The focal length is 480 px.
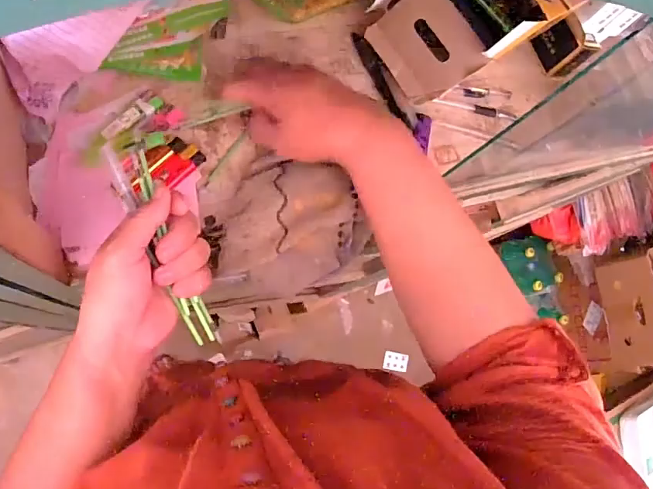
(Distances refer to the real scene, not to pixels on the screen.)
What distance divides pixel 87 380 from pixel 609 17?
72.4 centimetres

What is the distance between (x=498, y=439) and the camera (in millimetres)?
243

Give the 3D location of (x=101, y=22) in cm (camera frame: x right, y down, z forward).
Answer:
(-20.1, -20.9, 37.0)

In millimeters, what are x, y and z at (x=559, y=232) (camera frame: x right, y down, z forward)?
(577, -30, 1070)

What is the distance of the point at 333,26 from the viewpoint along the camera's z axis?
0.496 m

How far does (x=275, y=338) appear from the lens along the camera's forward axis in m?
1.168

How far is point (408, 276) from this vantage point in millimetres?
370

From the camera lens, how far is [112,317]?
314mm

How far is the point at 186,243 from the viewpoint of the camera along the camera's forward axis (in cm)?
34.7

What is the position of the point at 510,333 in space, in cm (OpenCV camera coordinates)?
(13.3, 6.2, 31.8)

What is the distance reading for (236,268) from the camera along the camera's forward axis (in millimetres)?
425

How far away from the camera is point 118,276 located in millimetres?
317

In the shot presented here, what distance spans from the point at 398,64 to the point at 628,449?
1137 mm

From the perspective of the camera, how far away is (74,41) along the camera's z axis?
362 mm

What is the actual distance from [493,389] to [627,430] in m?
1.042

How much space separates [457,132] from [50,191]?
437 millimetres
